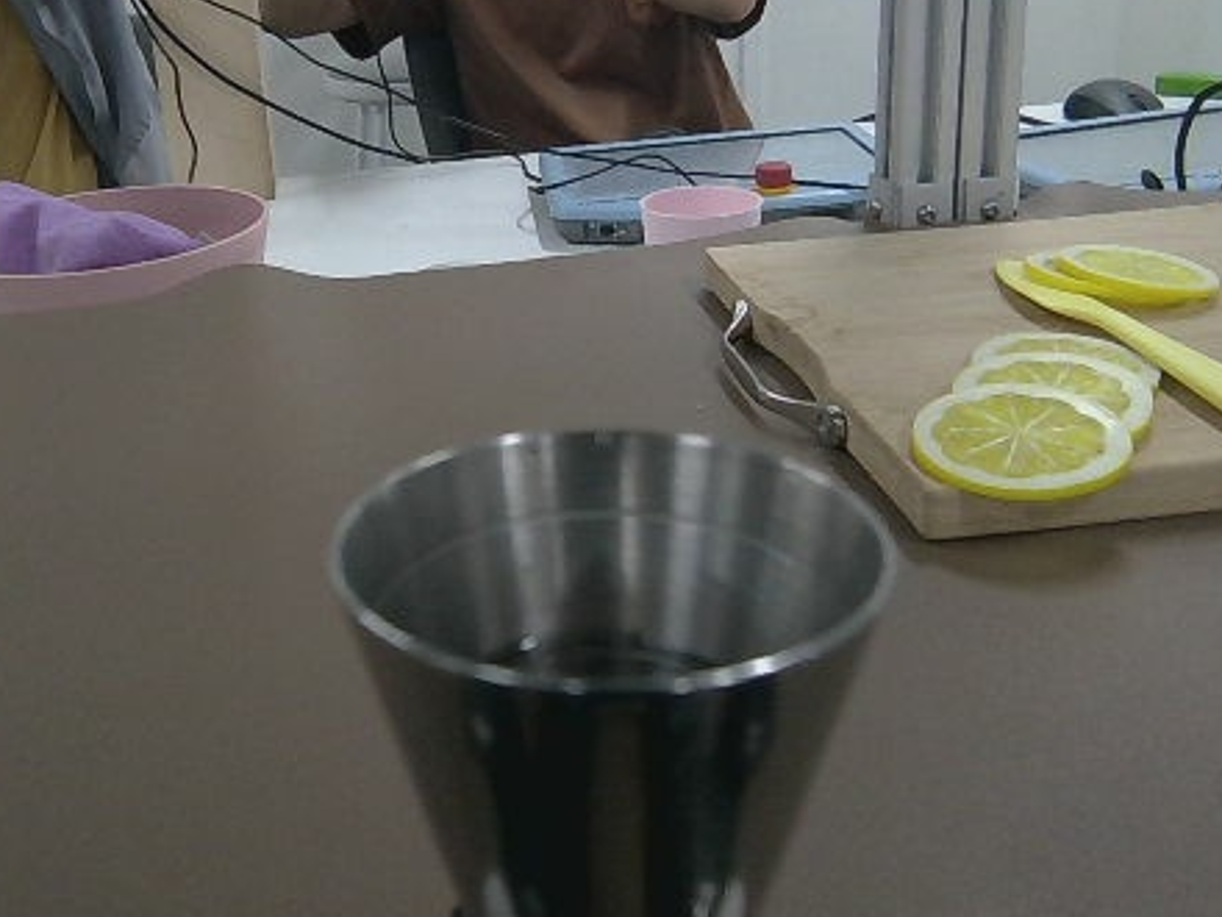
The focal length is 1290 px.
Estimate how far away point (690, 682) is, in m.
0.138
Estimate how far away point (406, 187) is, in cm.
120.5
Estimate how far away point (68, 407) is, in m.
0.497
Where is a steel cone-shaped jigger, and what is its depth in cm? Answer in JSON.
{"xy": [617, 626], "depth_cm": 19.8}
